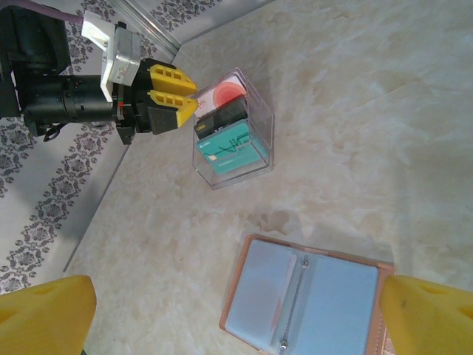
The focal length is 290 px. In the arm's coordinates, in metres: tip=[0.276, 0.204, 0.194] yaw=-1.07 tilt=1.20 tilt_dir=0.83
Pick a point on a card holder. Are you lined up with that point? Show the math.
Card holder: at (332, 292)
Spot straight below the gripper: (402, 344)
Gap right in the picture ≈ -0.041 m
Gap up in the picture ≈ 0.042 m
Picture right, in the arm's axes = (cos(yaw), sin(yaw)) = (cos(-1.07), sin(-1.07)) = (0.480, -0.877)
Picture up, in the arm's axes = (-sin(yaw), cos(yaw)) = (0.877, 0.480)
Move = gap right × picture right + gap up × picture up = -0.041 × (0.480, -0.877) + 0.042 × (0.877, 0.480) = (0.017, 0.056) m
Target = tip + move = (0.276, 0.204) + (0.017, 0.056) = (0.293, 0.260) m
Length of the move = √(0.017² + 0.056²) = 0.059 m
Lined up (within 0.02 m)? 0.059 ≥ 0.02, so no
